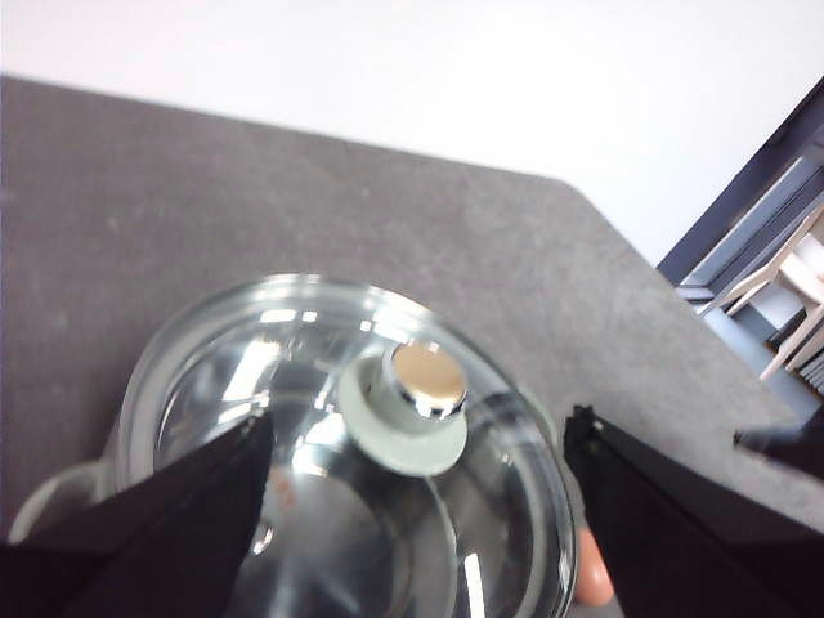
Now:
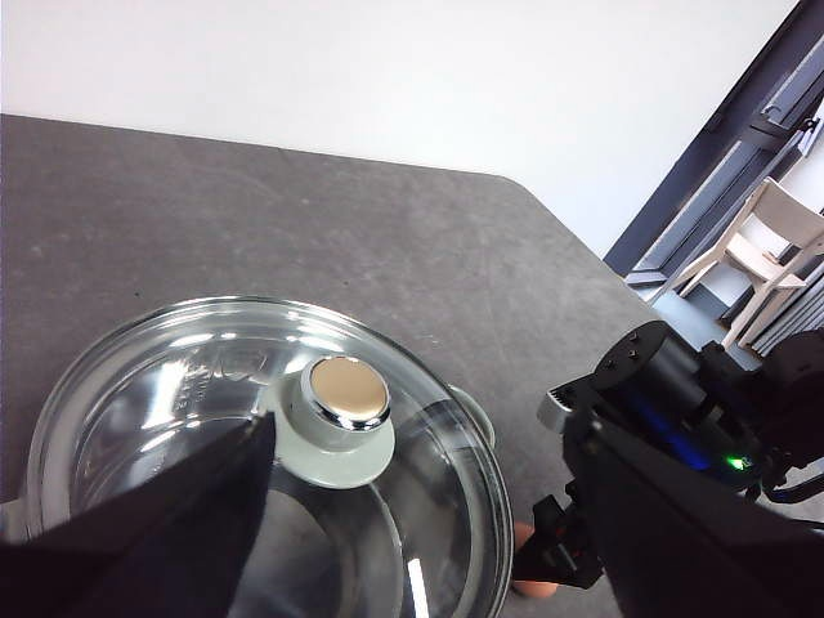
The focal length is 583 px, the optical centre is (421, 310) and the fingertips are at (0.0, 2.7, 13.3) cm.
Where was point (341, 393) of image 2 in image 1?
[423, 378]
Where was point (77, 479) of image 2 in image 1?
[161, 442]
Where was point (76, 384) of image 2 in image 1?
[160, 354]
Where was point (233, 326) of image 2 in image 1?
[314, 305]
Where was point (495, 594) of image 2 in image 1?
[558, 596]
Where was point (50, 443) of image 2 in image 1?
[138, 408]
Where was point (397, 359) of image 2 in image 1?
[465, 353]
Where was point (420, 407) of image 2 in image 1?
[484, 402]
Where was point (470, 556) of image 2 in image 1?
[531, 557]
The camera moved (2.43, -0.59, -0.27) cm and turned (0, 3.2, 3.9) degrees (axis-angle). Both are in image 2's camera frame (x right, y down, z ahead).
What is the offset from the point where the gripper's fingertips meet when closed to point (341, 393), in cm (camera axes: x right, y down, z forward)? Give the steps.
Match in image 1: (423, 378)
Lens distortion: small
Corrected for the turn = (423, 378) rotated by (0, -3.2, -3.9) degrees = (395, 379)
Disparity in x = 395 − 341 = 54 px
Pixels from centre = 395 − 421 = -26 px
Depth = (focal length × move right − pixels from centre × move ahead) / disparity = (583 × 2.43 − (-26) × (-0.27)) / 54 = (1416.69 − 7.02) / 54 = 1409.67 / 54 = 26.1 cm
Right of the camera = (x − centre x) × depth / focal length = (341 − 421) × 26.1 / 583 = -3.6 cm
Down from the camera = (y − centre y) × depth / focal length = (393 − 310) × 26.1 / 583 = 3.7 cm
From the fingertips = (right, down, depth) − fingertips = (-3.6, 3.7, 26.1) − (0.0, 2.7, 13.3) = (-3.6, 1.0, 12.8) cm
Would the fingertips close on that exact spot? no
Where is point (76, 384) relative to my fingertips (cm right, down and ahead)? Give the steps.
Match in image 1: (160, 354)
Lens distortion: small
Corrected for the turn = (160, 354) rotated by (0, -3.2, -3.9) degrees = (124, 374)
Disparity in x = 124 − 76 = 48 px
Pixels from centre = 124 − 421 = -297 px
Depth = (focal length × move right − pixels from centre × move ahead) / disparity = (583 × 2.43 − (-297) × (-0.27)) / 48 = (1416.69 − 80.19) / 48 = 1336.5 / 48 = 27.8 cm
Right of the camera = (x − centre x) × depth / focal length = (76 − 421) × 27.8 / 583 = -16.5 cm
Down from the camera = (y − centre y) × depth / focal length = (384 − 310) × 27.8 / 583 = 3.5 cm
From the fingertips = (right, down, depth) − fingertips = (-16.5, 3.5, 27.8) − (0.0, 2.7, 13.3) = (-16.5, 0.8, 14.5) cm
Would the fingertips close on that exact spot? no
